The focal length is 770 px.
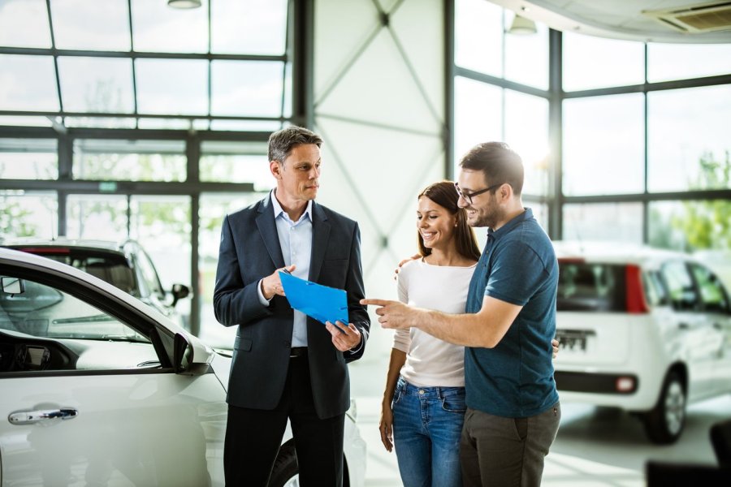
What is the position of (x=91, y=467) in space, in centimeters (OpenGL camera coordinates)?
(-89, -73, -248)

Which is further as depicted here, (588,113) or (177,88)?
(588,113)

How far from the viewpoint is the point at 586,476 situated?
16.1ft

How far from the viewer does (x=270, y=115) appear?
35.3 ft

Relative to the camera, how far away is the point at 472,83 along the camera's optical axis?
39.7 feet

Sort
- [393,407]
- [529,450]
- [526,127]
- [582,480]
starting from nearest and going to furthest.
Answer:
1. [529,450]
2. [393,407]
3. [582,480]
4. [526,127]

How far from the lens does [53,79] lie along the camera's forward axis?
10.4 metres

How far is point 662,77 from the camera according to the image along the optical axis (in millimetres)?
12320

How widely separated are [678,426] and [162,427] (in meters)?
4.51

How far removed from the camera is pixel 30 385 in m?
2.44

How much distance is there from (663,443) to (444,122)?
6765mm

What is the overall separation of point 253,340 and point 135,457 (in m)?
0.56

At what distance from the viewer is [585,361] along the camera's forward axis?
18.2 ft

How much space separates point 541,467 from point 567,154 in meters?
11.6

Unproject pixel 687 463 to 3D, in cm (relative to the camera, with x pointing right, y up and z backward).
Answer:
(58, -39, -137)

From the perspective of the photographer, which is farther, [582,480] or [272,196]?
[582,480]

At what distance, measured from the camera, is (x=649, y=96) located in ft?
40.8

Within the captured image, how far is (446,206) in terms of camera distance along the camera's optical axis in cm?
261

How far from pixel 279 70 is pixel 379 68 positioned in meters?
1.46

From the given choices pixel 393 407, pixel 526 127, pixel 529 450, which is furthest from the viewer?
pixel 526 127

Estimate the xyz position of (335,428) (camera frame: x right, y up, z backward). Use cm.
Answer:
(-10, -63, -263)

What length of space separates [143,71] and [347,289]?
8709 mm
